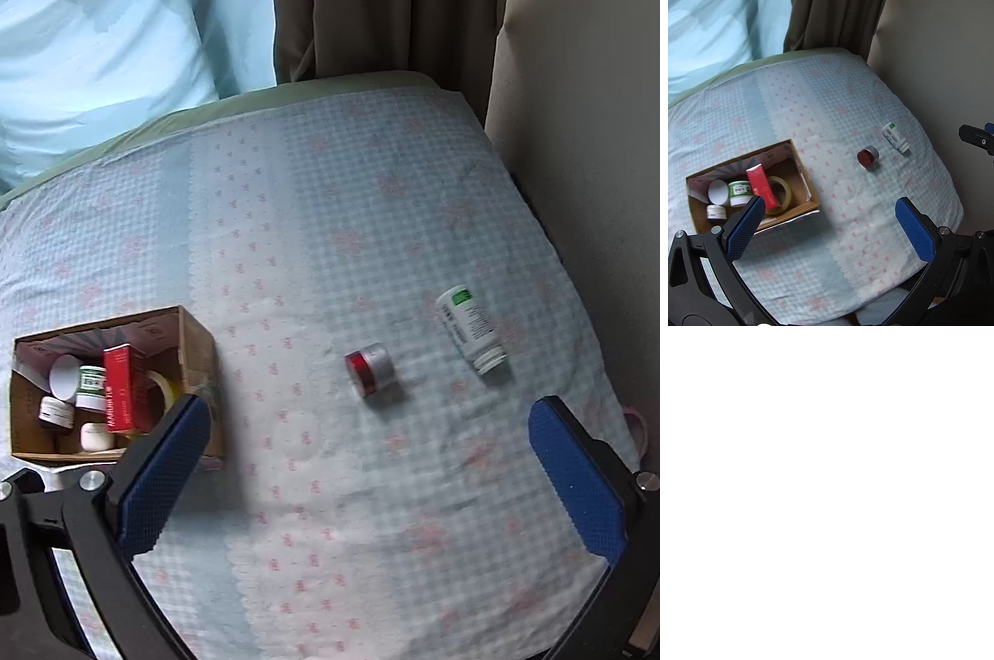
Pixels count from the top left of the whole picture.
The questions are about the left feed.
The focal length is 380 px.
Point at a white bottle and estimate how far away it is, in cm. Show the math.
Location: (471, 330)
Opposite edges: (447, 290), (494, 370)
Span in pixels = √((494 - 447)² + (370 - 290)²) = 93 px
Real span ≈ 11.0 cm
Distance = focal length · real span / span in pixels = 380 · 11.0 / 93 = 44.9 cm
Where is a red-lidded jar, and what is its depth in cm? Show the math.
Location: (370, 370)
Opposite edges: (350, 378), (392, 362)
Span in pixels = √((392 - 350)² + (378 - 362)²) = 45 px
Real span ≈ 4.9 cm
Distance = focal length · real span / span in pixels = 380 · 4.9 / 45 = 41.4 cm
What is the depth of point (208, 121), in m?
0.664
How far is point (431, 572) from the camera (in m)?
0.333
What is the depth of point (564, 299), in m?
0.482
